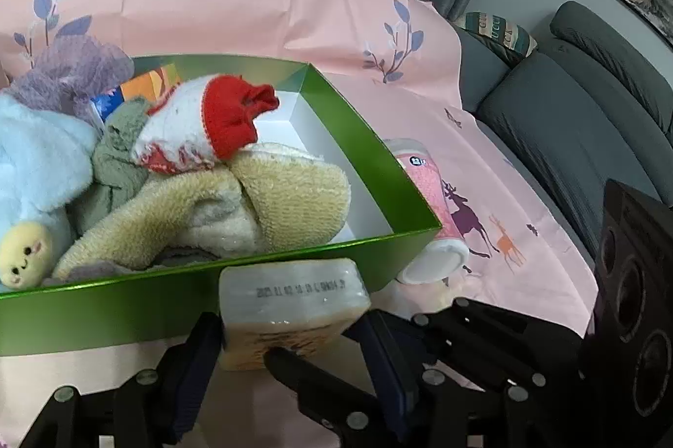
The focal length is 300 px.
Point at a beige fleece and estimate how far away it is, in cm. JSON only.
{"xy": [283, 197], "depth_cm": 13.5}
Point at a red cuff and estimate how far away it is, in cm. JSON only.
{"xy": [190, 119], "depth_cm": 10.4}
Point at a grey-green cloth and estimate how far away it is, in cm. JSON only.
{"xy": [116, 158], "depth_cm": 12.7}
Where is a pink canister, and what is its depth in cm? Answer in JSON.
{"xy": [432, 183], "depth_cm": 20.4}
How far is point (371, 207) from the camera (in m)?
0.200
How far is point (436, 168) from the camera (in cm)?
21.7
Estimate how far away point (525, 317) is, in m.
0.112
